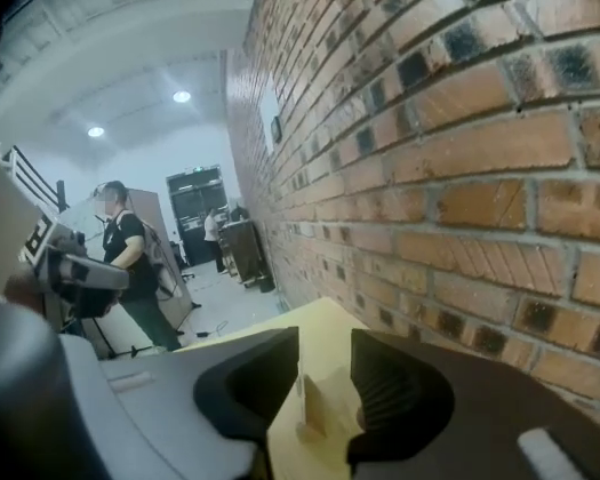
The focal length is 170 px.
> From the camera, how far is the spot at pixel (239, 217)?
3.6 m
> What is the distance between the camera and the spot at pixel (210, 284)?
3.4 m
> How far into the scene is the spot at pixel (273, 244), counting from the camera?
1.6 m
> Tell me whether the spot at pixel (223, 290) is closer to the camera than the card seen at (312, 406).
No
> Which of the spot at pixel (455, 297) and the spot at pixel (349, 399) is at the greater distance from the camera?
The spot at pixel (349, 399)
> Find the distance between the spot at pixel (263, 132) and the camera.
0.9 m
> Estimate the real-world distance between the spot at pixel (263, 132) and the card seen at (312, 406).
1.2 m
